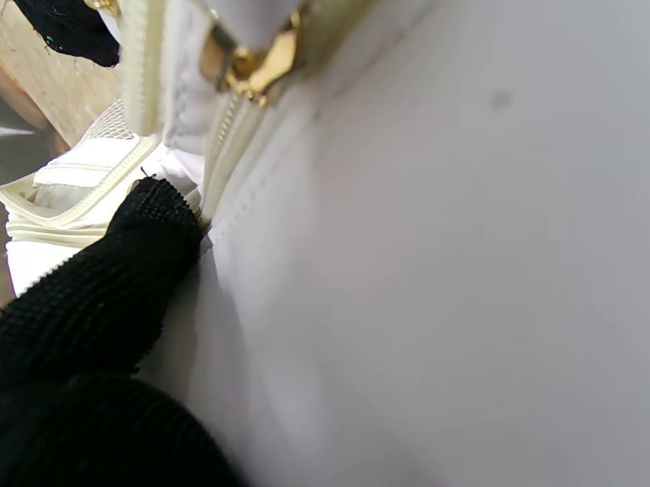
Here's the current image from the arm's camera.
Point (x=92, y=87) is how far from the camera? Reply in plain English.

About 34.1cm.

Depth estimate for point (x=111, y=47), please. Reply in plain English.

Looks like 17.9cm.

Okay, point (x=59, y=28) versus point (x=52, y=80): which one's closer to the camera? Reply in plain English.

Closer: point (x=59, y=28)

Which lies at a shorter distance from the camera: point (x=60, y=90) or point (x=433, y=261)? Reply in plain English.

Point (x=433, y=261) sits closer.

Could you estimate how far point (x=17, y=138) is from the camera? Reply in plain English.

It's about 44.1cm away.

